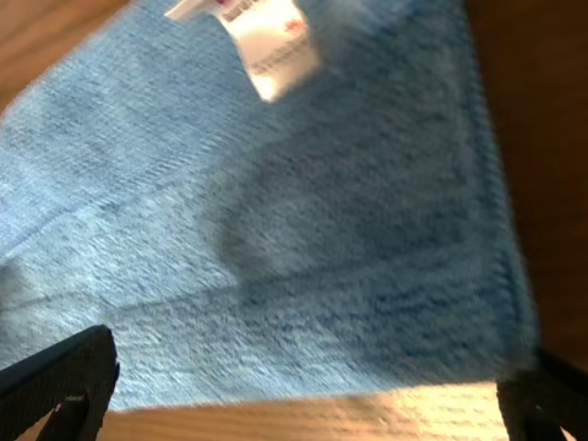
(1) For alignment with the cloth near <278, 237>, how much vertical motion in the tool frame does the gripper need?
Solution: Estimate: 2.0 cm up.
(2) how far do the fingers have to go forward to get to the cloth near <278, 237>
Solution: 2.7 cm ahead.
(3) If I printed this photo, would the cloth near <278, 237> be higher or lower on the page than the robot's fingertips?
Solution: The cloth near <278, 237> is higher in the photo.
